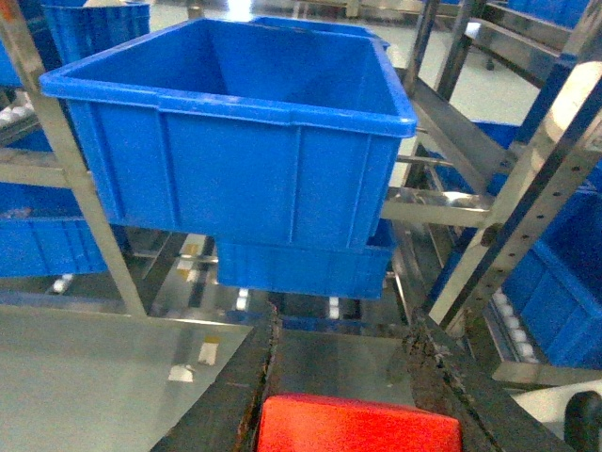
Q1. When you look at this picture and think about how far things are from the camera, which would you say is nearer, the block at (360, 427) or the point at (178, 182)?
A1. I'd say the block at (360, 427).

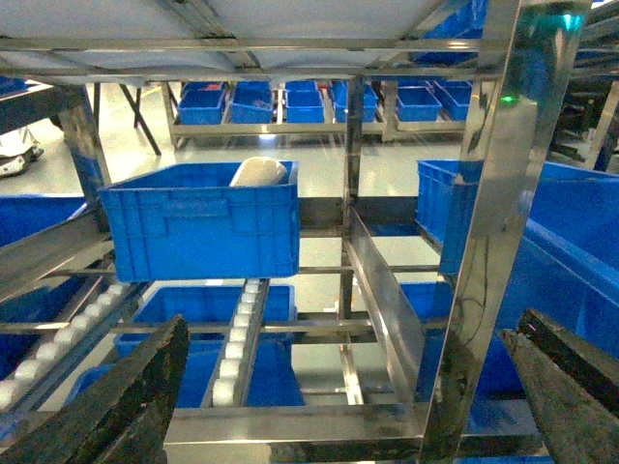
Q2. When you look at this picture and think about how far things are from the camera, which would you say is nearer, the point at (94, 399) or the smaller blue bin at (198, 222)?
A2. I'd say the point at (94, 399).

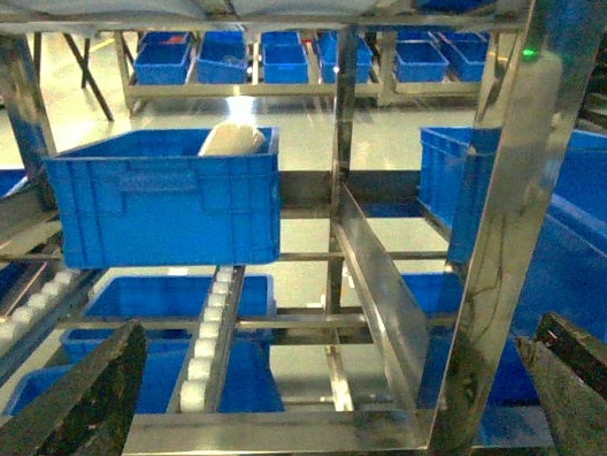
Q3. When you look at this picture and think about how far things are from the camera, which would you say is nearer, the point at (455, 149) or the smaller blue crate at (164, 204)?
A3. I'd say the smaller blue crate at (164, 204).

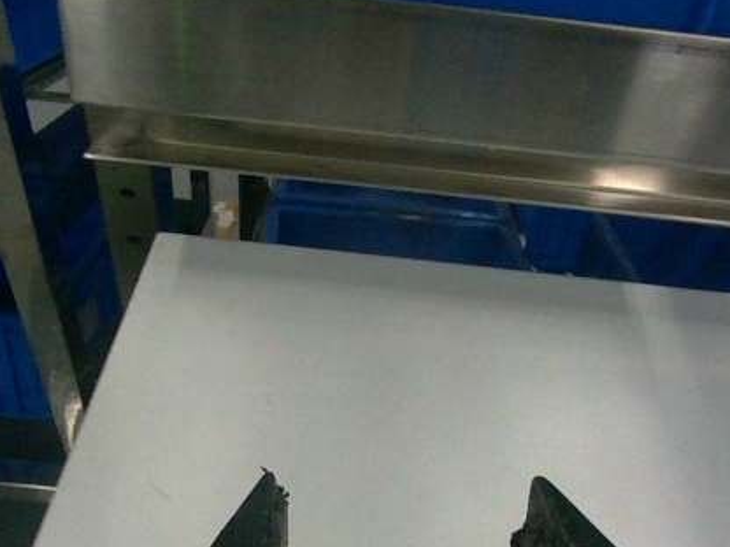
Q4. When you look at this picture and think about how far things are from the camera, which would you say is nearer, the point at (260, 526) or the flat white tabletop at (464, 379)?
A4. I'd say the point at (260, 526).

